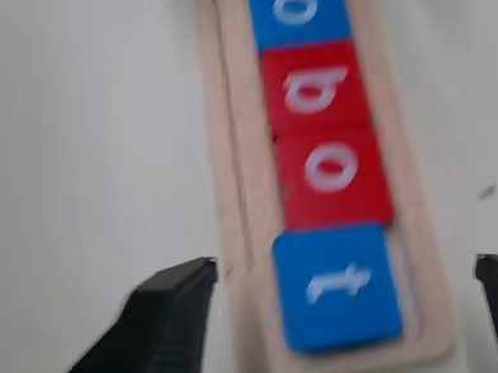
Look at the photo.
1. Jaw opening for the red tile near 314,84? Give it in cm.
3.0
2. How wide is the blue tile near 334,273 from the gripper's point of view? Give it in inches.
1.2
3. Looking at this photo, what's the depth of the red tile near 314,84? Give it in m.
0.153
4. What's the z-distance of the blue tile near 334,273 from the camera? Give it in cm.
13.5
